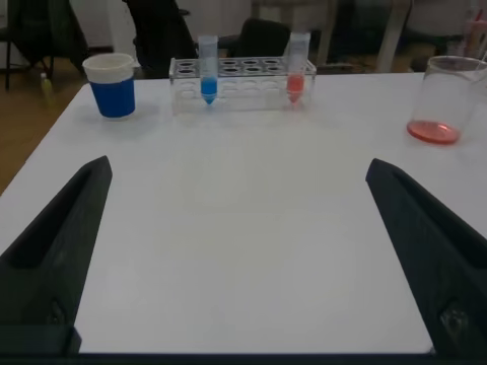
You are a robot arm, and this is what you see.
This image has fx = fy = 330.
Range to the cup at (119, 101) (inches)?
Somewhere near 20.4 inches.
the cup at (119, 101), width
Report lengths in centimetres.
Roughly 6.3 centimetres.
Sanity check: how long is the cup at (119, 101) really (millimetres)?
Best guess, 103 millimetres.
